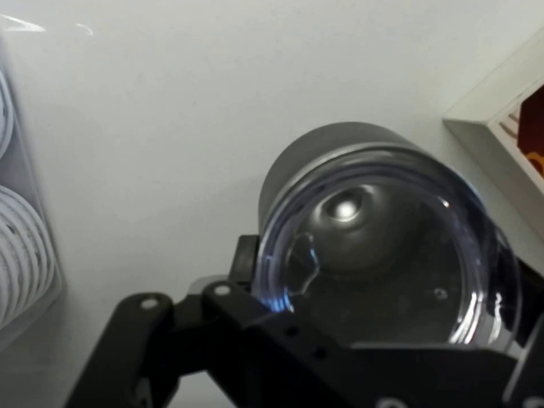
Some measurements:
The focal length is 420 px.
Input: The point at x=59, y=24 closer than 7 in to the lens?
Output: No
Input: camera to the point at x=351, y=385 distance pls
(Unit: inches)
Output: Depth: 2.9 in.
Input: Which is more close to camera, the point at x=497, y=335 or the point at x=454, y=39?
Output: The point at x=497, y=335 sits closer.
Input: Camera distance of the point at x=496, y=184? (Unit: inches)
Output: It's roughly 9.9 in from the lens.
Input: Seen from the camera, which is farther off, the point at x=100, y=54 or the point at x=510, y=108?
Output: The point at x=100, y=54 is farther.
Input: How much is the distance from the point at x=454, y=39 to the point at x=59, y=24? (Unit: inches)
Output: Looks like 9.0 in.
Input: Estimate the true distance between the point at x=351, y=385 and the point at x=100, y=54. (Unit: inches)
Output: I'd say 9.6 in.
